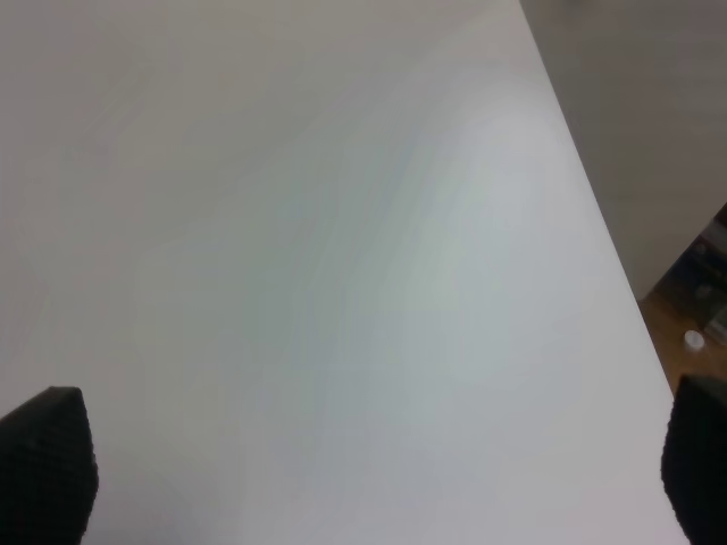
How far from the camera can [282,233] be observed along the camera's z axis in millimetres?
376

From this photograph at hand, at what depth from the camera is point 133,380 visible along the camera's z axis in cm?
31.4

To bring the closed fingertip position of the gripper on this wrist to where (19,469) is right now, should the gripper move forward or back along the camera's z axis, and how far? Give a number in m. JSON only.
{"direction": "back", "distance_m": 0.024}

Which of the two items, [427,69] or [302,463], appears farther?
[427,69]

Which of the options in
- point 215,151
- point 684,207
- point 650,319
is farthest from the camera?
point 650,319

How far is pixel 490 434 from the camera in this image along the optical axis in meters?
0.315

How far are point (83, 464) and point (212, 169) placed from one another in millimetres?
300

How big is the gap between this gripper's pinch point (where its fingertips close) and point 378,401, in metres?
0.201

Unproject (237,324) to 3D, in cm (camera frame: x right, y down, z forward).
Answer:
(-6.2, 2.5, 33.7)

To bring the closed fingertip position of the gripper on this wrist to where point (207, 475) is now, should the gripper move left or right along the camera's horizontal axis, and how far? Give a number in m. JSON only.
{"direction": "left", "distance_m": 0.069}

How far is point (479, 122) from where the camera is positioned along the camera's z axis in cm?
45.0

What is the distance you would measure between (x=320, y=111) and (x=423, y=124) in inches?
2.58

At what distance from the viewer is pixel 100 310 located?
0.334 m

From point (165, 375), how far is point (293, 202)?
12.4 cm

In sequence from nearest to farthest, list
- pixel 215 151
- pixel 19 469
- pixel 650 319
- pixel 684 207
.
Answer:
pixel 19 469 < pixel 215 151 < pixel 684 207 < pixel 650 319

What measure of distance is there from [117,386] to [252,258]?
0.307 ft

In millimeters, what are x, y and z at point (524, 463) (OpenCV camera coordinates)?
(70, 84, 308)

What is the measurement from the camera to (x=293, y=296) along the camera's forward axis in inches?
13.79

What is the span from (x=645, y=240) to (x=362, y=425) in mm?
747

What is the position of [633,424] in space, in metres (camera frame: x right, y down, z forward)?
(0.125, 0.070, 0.326)

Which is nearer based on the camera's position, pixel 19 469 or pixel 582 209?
pixel 19 469

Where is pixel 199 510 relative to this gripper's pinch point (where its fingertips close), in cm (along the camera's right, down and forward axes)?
(-7.0, 6.6, 16.1)

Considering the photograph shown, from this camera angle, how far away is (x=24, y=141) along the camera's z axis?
1.304 ft

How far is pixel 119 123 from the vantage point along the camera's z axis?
41.4 cm

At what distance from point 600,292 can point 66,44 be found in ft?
1.202

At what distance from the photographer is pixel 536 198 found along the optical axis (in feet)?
1.350

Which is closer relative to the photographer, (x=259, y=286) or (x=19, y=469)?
(x=19, y=469)
